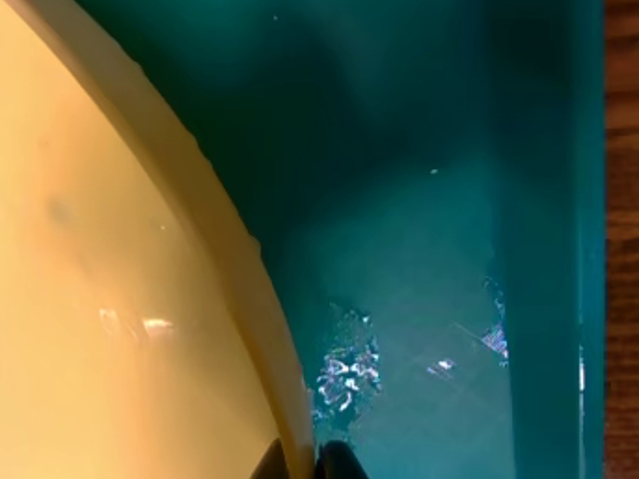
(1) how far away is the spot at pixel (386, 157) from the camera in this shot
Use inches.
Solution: 4.7 inches
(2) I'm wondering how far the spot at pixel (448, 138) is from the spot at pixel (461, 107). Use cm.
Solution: 0.6 centimeters
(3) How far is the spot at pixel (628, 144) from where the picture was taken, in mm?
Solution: 114 millimeters
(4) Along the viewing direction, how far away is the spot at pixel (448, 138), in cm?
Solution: 11.7 centimeters
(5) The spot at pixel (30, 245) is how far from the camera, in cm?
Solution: 11.2 centimeters
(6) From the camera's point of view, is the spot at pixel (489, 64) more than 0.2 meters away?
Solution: no
